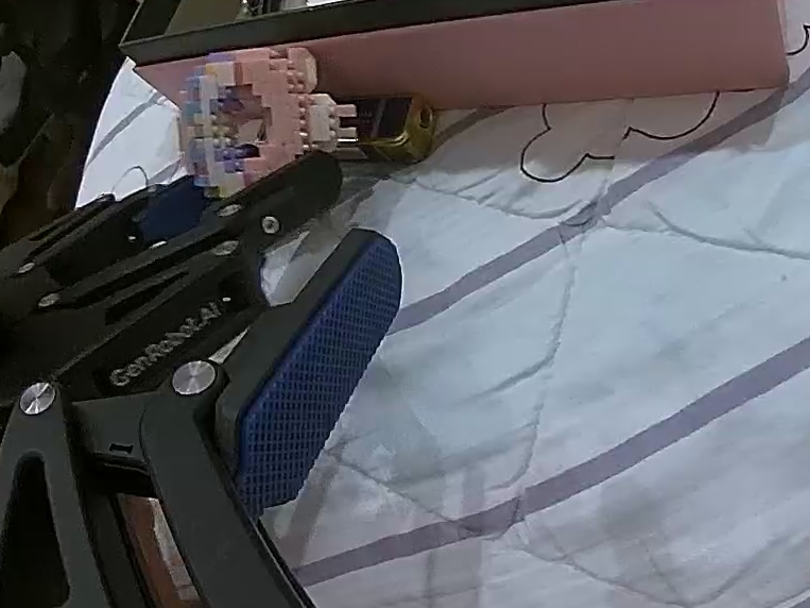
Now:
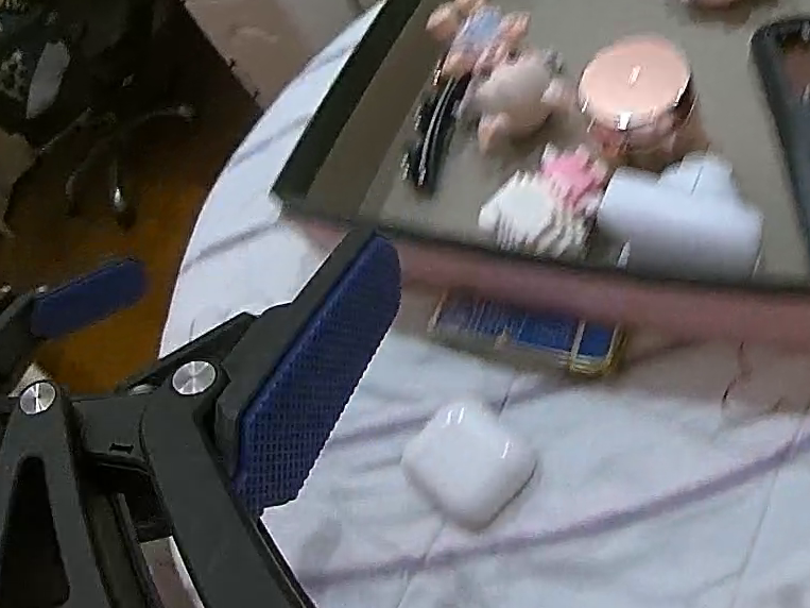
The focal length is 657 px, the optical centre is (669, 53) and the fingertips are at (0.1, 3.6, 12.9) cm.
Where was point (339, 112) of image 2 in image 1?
out of view
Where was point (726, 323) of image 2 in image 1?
[515, 68]
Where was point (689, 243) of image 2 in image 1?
out of view
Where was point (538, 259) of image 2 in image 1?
[319, 20]
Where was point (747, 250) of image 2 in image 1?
out of view
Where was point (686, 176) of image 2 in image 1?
out of view
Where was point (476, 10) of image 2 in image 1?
out of view
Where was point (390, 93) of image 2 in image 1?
out of view
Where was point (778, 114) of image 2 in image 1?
out of view
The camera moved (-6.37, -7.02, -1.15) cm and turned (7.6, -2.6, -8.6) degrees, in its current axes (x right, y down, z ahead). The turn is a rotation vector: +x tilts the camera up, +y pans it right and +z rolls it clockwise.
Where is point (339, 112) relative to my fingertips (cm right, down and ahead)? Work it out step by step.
Match in image 1: out of view, so can't triangulate
Depth ≈ 28.7 cm
Right of the camera ≈ -15.9 cm
Down from the camera ≈ 2.8 cm
From the fingertips = (right, down, depth) - fingertips = (-15.9, 2.8, 28.7) - (0.1, 3.6, 12.9) = (-16.0, -0.8, 15.8) cm
Between the fingers? no
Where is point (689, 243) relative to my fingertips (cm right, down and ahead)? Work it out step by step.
Match in image 1: out of view, so can't triangulate
Depth ≈ 21.0 cm
Right of the camera ≈ 0.6 cm
Down from the camera ≈ 6.3 cm
From the fingertips = (right, down, depth) - fingertips = (0.6, 6.3, 21.0) - (0.1, 3.6, 12.9) = (0.5, 2.7, 8.1) cm
Between the fingers? no
